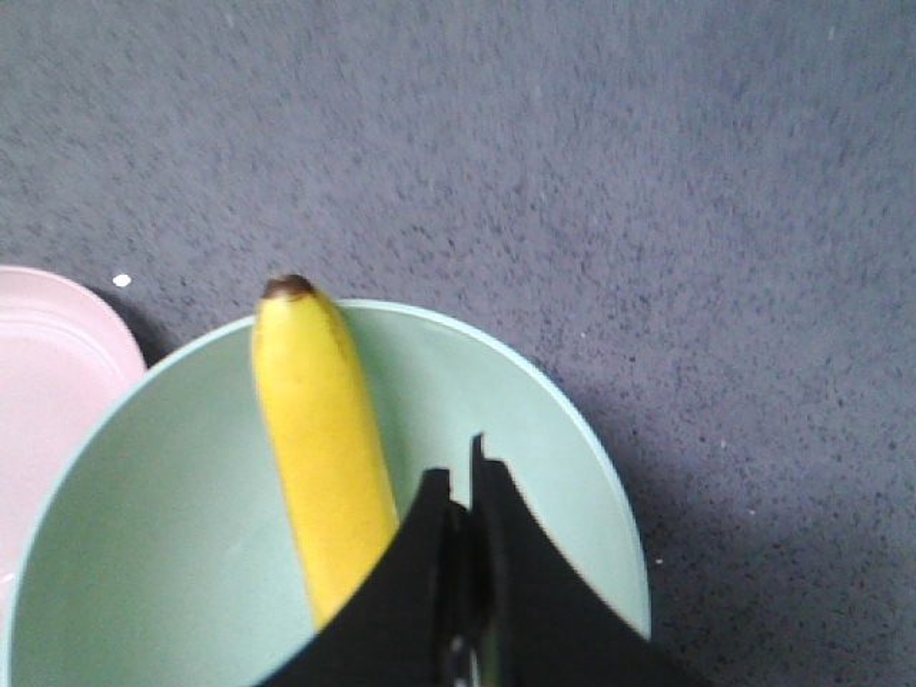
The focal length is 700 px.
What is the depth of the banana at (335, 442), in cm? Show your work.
True size ≈ 3.8 cm
Opposite edges: (274, 458), (379, 432)
Size in pixels = √((379 - 274)² + (458 - 432)²) = 108 px
Distance = focal length · true size / size in pixels = 700 · 3.8 / 108 = 24.6 cm
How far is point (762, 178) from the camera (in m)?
0.400
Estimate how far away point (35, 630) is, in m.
0.228
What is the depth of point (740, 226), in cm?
38.6
